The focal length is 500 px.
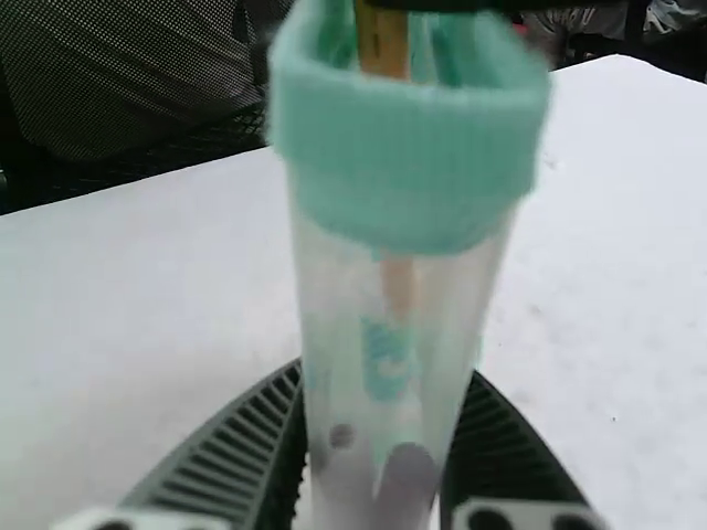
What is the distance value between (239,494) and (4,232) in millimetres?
407

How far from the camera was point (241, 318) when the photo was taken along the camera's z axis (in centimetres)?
31.5

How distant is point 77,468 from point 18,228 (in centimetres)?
24.0

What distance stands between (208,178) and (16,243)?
0.503 feet

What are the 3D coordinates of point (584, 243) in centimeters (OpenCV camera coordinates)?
(16.7, -1.7, 36.2)

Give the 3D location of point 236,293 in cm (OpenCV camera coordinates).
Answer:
(-7.8, 1.7, 33.2)

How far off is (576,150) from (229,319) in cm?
35.6

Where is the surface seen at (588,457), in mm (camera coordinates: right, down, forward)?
(110, 89, 235)

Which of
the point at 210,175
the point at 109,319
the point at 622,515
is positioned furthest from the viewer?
the point at 210,175

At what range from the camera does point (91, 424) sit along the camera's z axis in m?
0.261

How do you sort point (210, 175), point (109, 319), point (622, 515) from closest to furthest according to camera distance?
point (622, 515) → point (109, 319) → point (210, 175)

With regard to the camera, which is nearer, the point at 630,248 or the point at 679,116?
the point at 630,248

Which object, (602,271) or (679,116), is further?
(679,116)

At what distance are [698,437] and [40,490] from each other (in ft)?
1.034

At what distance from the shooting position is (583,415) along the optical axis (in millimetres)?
253

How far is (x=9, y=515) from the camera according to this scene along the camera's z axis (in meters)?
0.225

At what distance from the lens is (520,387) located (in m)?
0.269

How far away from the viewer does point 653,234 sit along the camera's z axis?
0.366 metres

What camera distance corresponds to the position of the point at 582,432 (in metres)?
0.245

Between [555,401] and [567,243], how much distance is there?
0.143 m

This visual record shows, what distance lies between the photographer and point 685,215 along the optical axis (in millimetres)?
381

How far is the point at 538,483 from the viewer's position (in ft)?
0.280
